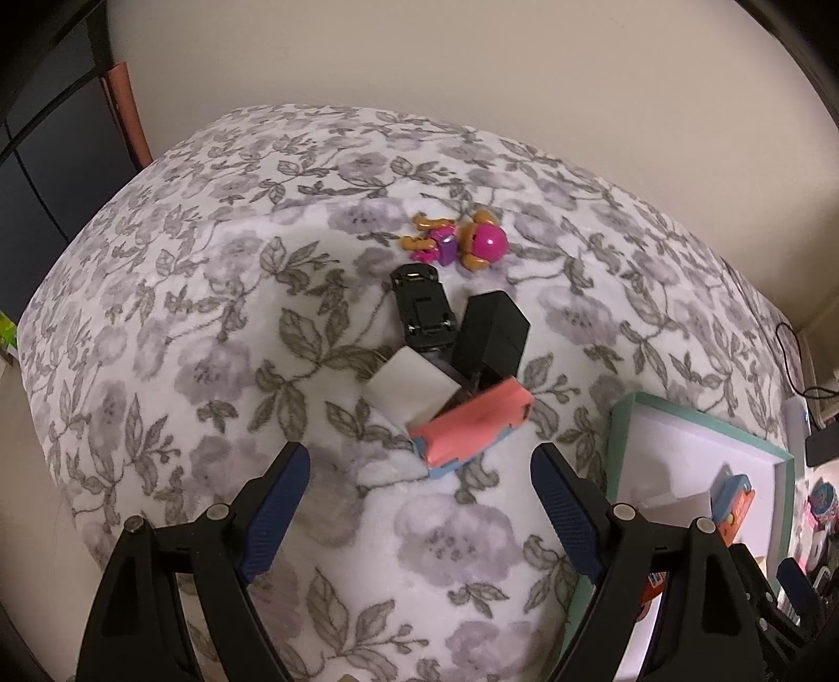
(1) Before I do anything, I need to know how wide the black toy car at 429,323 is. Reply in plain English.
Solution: Approximately 3.4 cm.
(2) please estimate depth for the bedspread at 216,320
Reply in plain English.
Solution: I'd estimate 22.8 cm.
